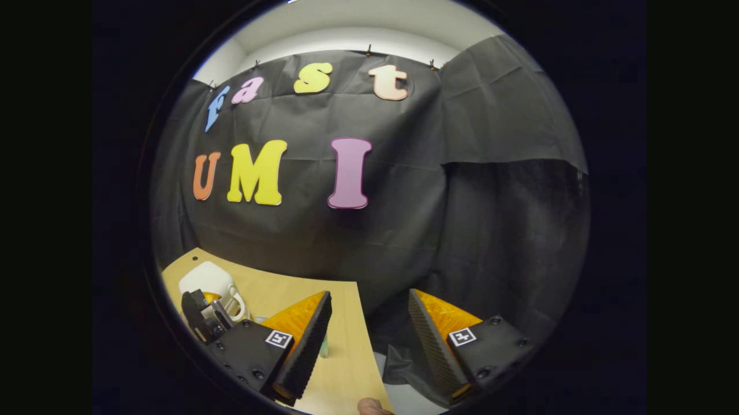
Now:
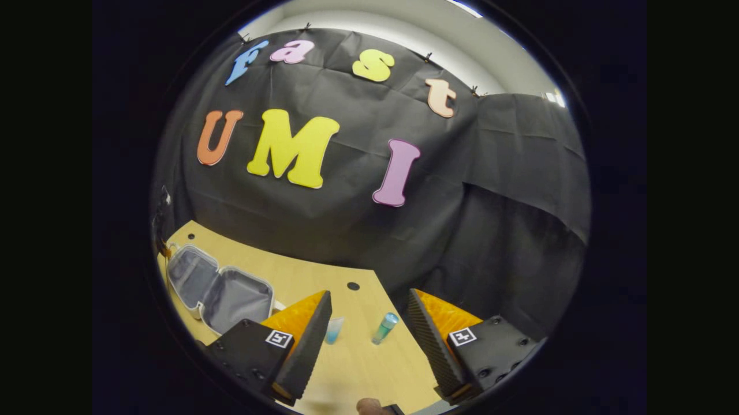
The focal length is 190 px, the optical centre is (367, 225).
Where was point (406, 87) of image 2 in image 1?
[349, 86]
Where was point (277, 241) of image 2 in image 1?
[259, 258]
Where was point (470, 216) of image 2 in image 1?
[459, 203]
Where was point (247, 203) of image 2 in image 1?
[229, 228]
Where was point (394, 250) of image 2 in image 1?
[376, 255]
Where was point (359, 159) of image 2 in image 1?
[308, 169]
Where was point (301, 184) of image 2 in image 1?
[265, 203]
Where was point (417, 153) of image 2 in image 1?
[367, 146]
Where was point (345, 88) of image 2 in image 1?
[291, 108]
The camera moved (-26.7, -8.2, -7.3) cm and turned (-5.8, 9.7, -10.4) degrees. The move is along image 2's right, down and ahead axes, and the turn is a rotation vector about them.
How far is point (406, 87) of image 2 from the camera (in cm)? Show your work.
In image 1: (349, 86)
Lens distortion: too large to triangulate
Depth by eye ≈ 68.8 cm
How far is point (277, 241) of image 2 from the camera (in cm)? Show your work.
In image 1: (259, 258)
Lens distortion: too large to triangulate
Depth by eye ≈ 78.6 cm
